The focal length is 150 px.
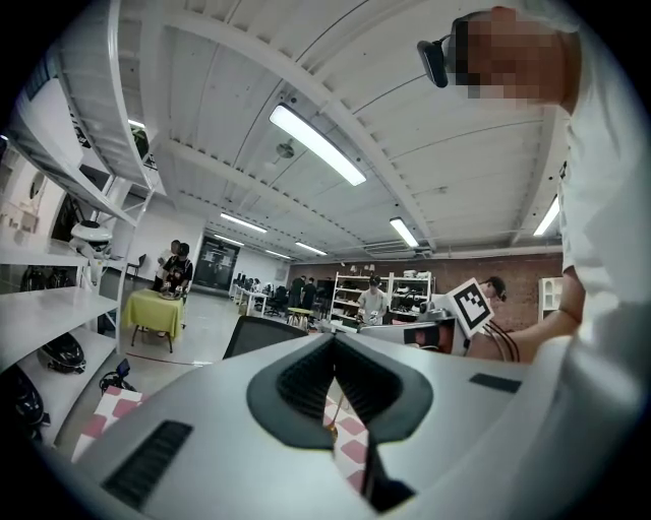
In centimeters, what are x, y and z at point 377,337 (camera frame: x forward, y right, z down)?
(18.6, 6.6, 10.4)

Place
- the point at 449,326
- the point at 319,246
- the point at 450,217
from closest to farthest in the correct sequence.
the point at 449,326 < the point at 450,217 < the point at 319,246

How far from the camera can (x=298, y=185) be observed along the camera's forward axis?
8.227 feet

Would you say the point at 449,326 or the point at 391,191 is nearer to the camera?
the point at 449,326

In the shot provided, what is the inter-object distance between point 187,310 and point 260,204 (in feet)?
10.521

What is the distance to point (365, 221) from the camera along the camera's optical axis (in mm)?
3393

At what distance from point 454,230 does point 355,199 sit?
2.301 metres

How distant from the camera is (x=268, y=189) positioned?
2613mm

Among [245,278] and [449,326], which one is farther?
[245,278]

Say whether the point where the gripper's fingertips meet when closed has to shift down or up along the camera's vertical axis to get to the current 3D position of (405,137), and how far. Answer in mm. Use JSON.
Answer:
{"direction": "up", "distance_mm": 1375}

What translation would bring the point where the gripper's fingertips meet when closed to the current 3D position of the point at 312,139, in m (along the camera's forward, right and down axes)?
(1.106, -0.149, -1.173)

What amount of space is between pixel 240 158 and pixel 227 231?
3301mm

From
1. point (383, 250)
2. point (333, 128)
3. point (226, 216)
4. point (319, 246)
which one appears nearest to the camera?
point (333, 128)

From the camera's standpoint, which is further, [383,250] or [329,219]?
[383,250]

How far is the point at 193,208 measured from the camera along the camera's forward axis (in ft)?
12.500

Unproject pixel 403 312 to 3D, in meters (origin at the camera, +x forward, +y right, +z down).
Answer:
(3.391, 1.822, 1.285)

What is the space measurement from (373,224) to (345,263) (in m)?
1.739

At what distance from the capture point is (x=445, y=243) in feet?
11.251

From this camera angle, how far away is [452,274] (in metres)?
3.256

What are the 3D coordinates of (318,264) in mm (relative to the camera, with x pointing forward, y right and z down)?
(5045, -297, 173)

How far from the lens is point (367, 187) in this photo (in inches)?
89.98

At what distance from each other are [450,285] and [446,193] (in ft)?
8.108

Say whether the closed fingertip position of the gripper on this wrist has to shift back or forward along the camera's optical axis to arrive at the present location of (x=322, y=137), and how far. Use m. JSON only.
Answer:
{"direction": "forward", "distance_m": 1.081}

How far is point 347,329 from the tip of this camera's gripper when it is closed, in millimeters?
2147

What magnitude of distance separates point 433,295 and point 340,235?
8.923 ft

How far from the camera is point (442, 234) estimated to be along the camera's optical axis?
3.055 metres

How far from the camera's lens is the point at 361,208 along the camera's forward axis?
2.905 metres
